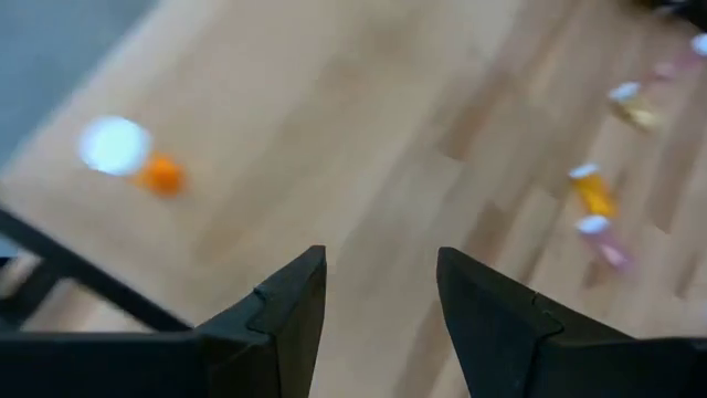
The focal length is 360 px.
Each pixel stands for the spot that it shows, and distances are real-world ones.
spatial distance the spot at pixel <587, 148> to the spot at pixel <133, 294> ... 49cm
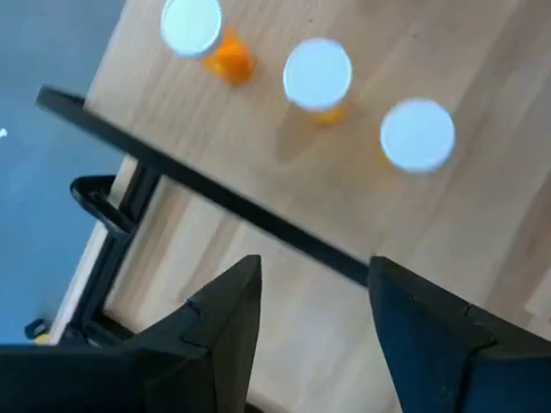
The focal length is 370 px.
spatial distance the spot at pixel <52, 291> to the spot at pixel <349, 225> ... 156cm
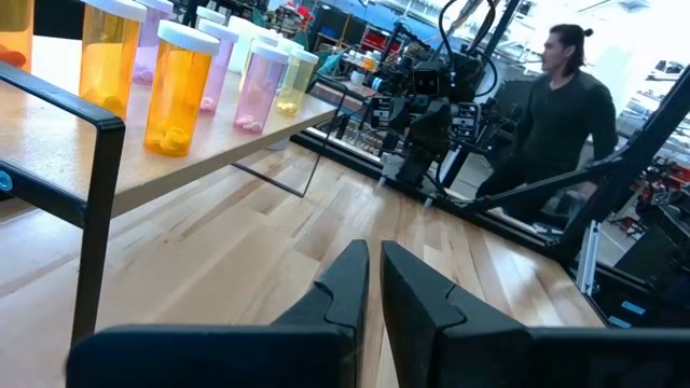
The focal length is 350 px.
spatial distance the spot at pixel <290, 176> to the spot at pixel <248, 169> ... 7cm
